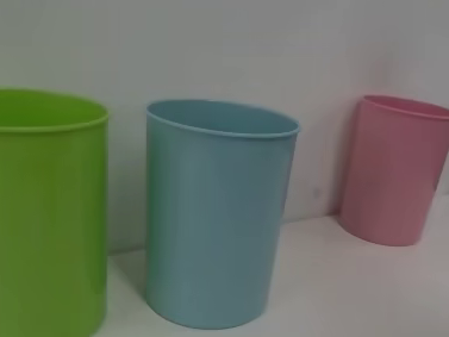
> I want the one farther from the camera, the pink bin near (396, 168) or the light blue bin near (214, 210).
The pink bin.
> Hey, how wide's the light blue bin near (214, 210)?
Roughly 5.7 in.
> Please tell me how long the light blue bin near (214, 210) is.
Roughly 10.6 in.
> Checking: how far is the lime green bin near (39, 219) from my camera right now?
Roughly 15.3 in.
